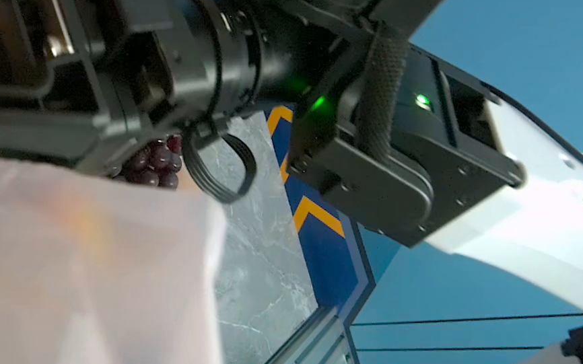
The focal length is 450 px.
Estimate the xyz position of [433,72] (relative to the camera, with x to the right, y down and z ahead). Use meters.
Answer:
(0.059, -0.047, 0.225)

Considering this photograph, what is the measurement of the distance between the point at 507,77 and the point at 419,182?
2.046 feet

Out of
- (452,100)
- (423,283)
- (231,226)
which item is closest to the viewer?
(452,100)

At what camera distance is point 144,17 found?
0.378 ft

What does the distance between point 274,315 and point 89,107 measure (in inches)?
23.50

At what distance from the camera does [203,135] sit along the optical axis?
17.8 cm

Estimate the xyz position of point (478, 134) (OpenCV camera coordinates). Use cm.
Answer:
(7.4, -2.1, 22.5)

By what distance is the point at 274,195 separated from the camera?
0.759m

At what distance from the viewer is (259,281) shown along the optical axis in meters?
0.660

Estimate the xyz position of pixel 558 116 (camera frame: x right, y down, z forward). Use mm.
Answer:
(336, -92, 744)

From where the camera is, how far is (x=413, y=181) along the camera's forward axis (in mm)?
197

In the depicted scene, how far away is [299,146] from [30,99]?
0.125 meters

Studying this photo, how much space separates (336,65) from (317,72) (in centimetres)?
1.1

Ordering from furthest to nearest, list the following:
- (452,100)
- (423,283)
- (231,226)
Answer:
(423,283) → (231,226) → (452,100)

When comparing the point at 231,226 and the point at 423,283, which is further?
the point at 423,283

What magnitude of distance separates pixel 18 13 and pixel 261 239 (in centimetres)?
59.6

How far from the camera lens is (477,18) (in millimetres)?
756

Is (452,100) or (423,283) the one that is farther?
(423,283)

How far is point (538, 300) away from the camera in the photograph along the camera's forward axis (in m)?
0.779

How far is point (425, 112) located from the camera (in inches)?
8.05

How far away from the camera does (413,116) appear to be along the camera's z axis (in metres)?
0.199

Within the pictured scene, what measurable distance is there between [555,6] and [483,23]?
0.078 metres
